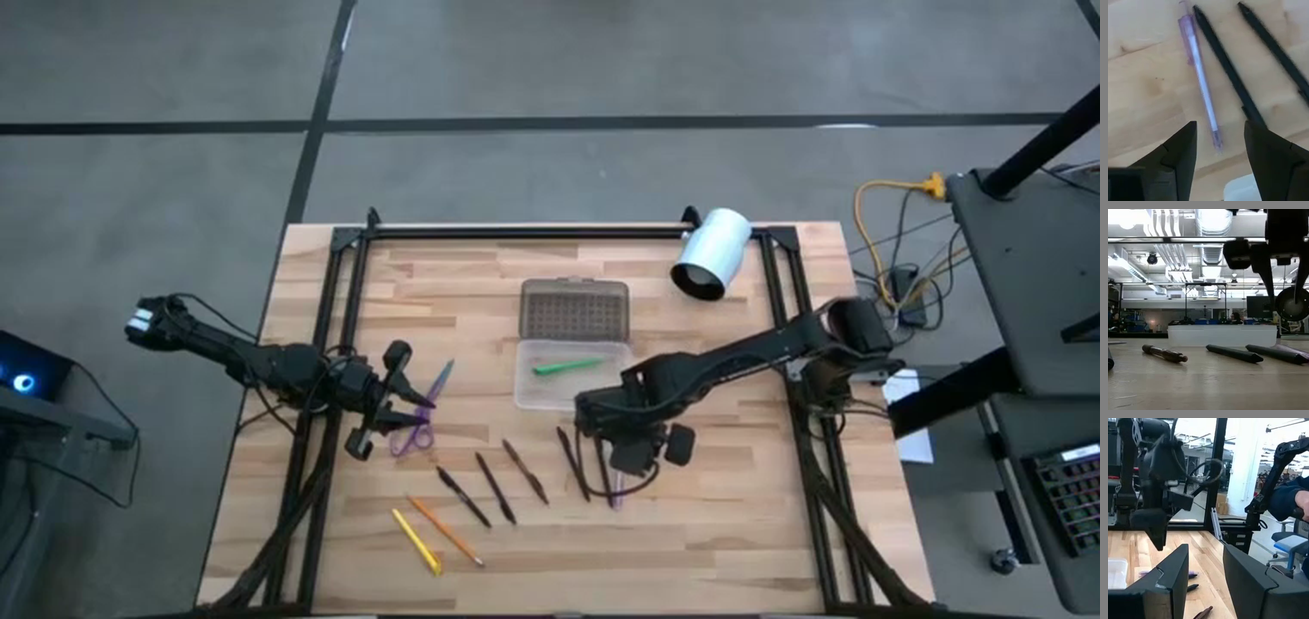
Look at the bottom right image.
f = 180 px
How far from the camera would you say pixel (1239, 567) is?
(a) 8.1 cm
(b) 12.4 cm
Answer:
(a) 8.1 cm
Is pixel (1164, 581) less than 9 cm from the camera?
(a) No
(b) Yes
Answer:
(b) Yes
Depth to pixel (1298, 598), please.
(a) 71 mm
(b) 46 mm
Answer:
(b) 46 mm
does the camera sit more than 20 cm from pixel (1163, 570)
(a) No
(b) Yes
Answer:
(a) No
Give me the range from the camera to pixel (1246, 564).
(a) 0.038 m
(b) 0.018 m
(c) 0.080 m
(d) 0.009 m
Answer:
(c) 0.080 m
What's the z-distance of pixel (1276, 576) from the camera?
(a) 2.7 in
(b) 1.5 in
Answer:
(a) 2.7 in
